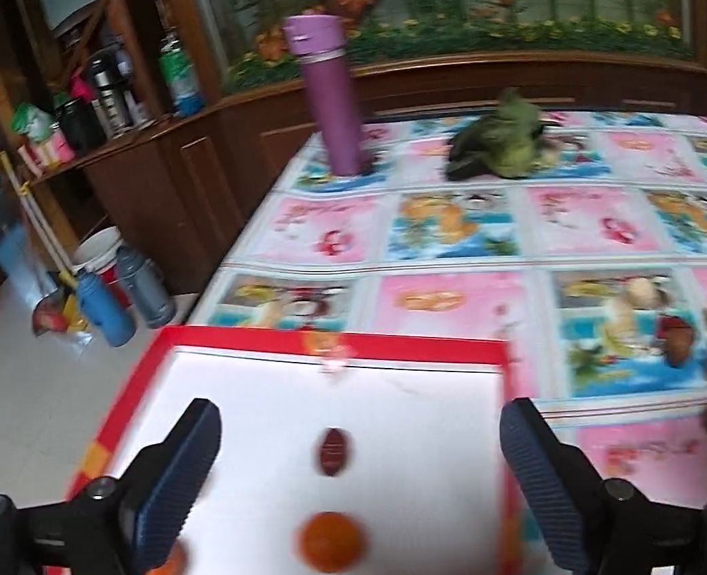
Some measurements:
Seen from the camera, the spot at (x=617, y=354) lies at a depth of 244mm.
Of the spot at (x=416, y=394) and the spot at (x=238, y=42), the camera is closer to the spot at (x=416, y=394).
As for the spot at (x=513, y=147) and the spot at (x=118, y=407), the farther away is the spot at (x=513, y=147).
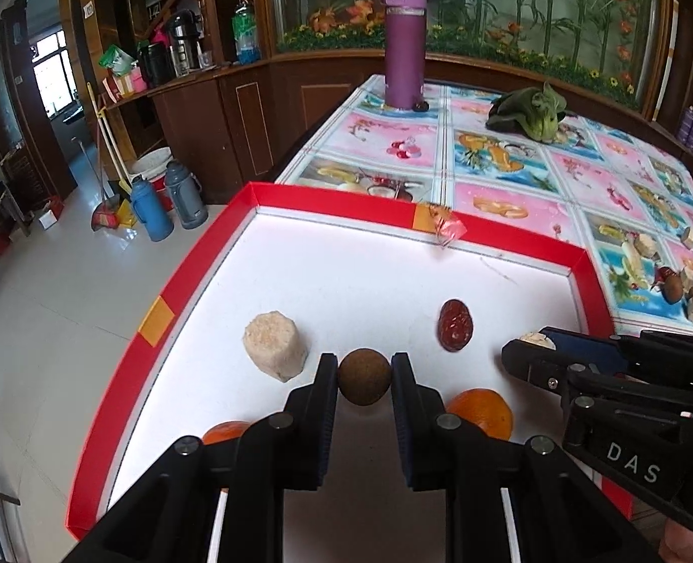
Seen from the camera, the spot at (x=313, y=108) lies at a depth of 1201mm.
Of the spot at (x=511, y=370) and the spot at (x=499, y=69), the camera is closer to the spot at (x=511, y=370).
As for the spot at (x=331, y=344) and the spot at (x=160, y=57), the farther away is the spot at (x=160, y=57).
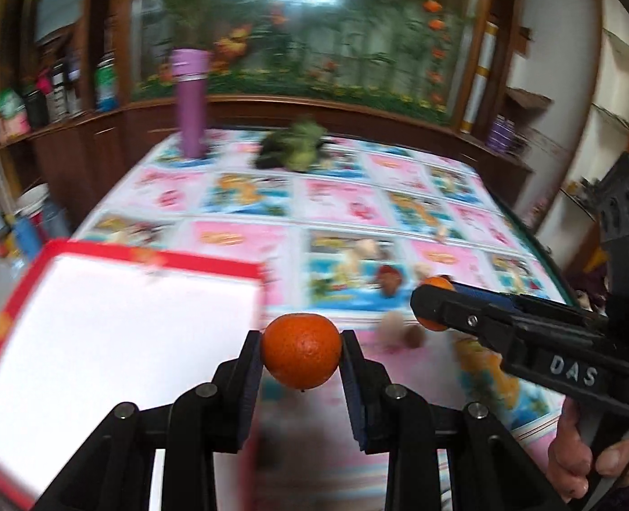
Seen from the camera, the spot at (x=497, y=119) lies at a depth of 1193mm.
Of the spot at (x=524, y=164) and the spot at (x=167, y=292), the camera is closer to the spot at (x=167, y=292).
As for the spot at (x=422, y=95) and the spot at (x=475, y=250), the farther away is the spot at (x=422, y=95).
